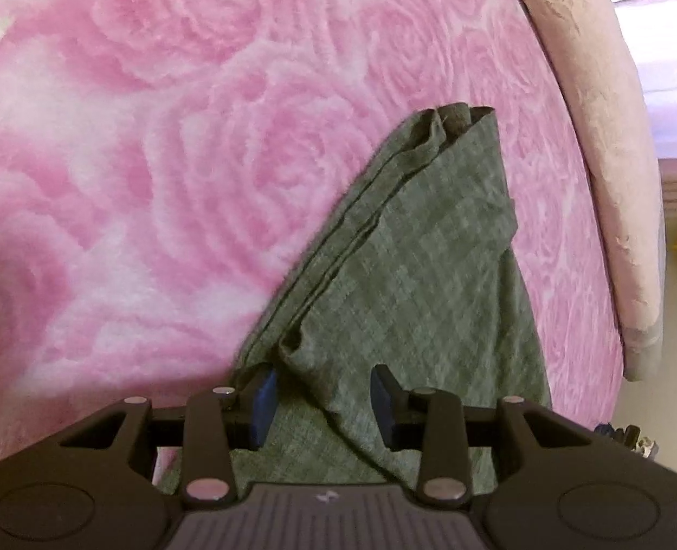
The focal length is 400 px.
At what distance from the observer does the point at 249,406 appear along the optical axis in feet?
0.335

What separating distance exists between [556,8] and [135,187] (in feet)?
1.870

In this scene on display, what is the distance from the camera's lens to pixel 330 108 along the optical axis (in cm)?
18.5

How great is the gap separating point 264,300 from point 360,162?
88 mm

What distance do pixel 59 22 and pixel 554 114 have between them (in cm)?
57.1

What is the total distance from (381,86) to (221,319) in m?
0.158

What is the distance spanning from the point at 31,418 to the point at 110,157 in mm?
91

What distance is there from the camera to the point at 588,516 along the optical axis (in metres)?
0.046

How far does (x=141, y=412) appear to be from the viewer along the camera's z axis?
84 millimetres

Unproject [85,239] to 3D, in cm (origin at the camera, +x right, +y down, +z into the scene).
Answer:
(-8.1, -1.1, 11.1)

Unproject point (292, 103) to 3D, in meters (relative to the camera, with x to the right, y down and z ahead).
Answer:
(-0.020, -0.077, 0.169)

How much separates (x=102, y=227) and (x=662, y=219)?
4.901 ft

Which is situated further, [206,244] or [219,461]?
[206,244]

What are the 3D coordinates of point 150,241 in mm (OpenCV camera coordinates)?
(-64, -11, 127)

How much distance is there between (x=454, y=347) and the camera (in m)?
0.256

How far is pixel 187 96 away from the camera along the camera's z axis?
13.4 cm

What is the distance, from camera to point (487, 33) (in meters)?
0.335

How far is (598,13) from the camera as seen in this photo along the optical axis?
1.406 ft

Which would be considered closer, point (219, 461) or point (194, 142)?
point (219, 461)

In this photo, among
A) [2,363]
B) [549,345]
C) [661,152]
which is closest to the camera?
[2,363]

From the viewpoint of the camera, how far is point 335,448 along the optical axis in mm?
184

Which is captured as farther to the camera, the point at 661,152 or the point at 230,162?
the point at 661,152

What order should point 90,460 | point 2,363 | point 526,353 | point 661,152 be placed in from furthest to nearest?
point 661,152 > point 526,353 > point 2,363 > point 90,460
